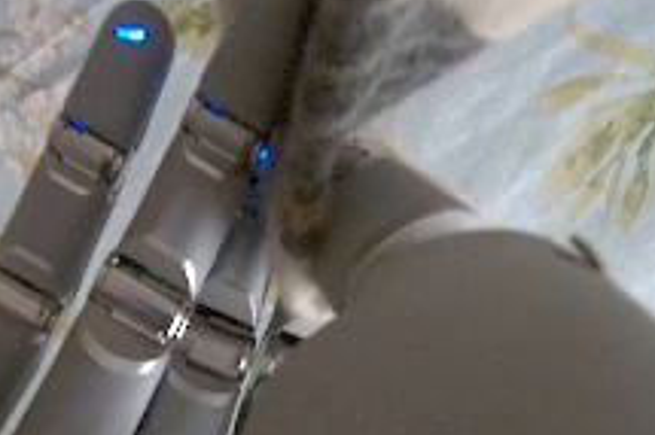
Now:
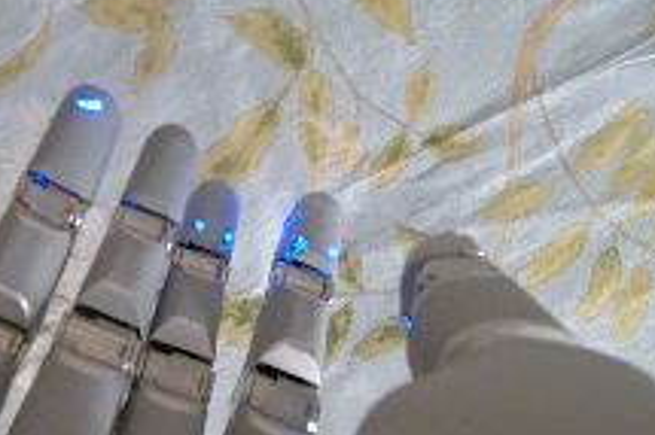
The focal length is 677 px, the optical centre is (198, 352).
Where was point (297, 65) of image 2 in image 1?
out of view
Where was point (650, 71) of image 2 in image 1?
out of view
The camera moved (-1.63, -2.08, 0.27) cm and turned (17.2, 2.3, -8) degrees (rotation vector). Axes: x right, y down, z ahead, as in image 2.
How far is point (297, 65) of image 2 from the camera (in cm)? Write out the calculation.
Same point in image 1: out of view, so can't triangulate
Estimated depth ≈ 27.3 cm
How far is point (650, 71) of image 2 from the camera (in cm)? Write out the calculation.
Same point in image 1: out of view, so can't triangulate
Estimated depth ≈ 27.2 cm
